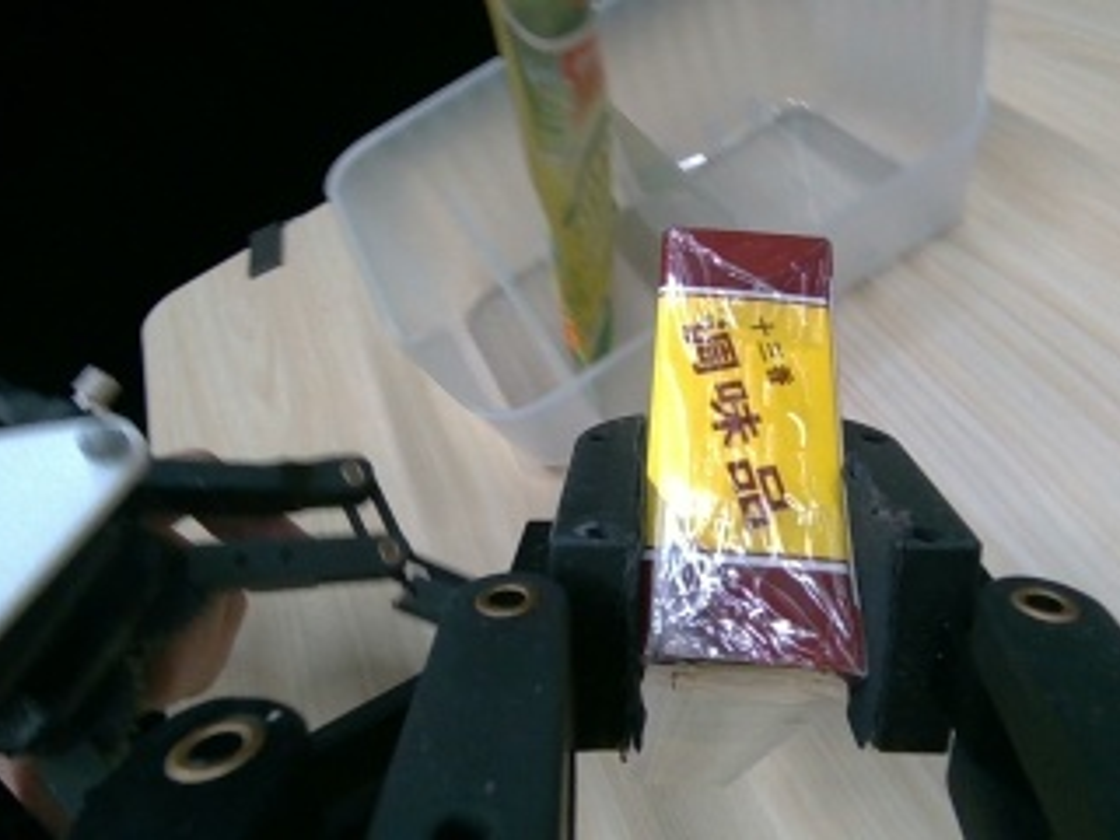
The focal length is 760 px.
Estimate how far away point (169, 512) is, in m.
0.177
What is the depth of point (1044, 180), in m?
0.321
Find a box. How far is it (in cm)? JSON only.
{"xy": [799, 103], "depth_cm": 39.1}
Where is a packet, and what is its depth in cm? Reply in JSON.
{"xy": [754, 603], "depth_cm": 7.7}
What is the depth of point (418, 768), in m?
0.050
